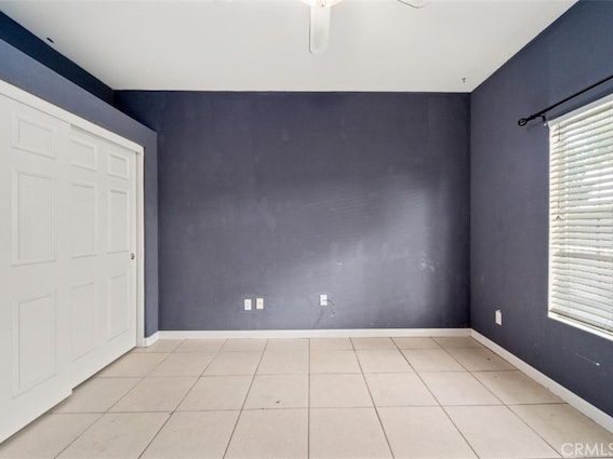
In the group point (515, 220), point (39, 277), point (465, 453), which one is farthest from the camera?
point (515, 220)

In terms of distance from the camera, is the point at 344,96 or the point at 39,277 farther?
the point at 344,96

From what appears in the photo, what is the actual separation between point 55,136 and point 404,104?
3.03 m

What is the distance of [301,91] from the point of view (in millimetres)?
3107

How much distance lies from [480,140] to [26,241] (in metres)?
3.74

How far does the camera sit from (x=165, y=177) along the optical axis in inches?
124

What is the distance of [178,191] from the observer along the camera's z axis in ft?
10.3

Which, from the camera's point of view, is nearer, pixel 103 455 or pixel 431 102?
pixel 103 455

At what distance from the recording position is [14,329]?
174cm

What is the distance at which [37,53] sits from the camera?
229 centimetres

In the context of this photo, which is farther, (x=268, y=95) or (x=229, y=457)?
(x=268, y=95)

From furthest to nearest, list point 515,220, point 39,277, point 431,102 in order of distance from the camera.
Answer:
point 431,102 > point 515,220 > point 39,277

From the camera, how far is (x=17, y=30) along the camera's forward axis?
2.15 meters

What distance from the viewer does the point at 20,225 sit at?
1.79 meters

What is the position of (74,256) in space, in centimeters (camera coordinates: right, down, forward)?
(-170, 20, 221)

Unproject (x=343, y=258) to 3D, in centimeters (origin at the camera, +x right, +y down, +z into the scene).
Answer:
(40, 31, 310)

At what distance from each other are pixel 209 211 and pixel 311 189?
1117mm

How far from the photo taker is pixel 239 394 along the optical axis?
6.83 feet

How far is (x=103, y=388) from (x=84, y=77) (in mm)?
2683

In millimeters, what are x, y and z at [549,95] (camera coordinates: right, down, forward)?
(1764, -970, 2023)

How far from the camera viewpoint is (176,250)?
3.16 metres

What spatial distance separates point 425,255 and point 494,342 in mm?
1017

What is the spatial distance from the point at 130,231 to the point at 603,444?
12.3 ft
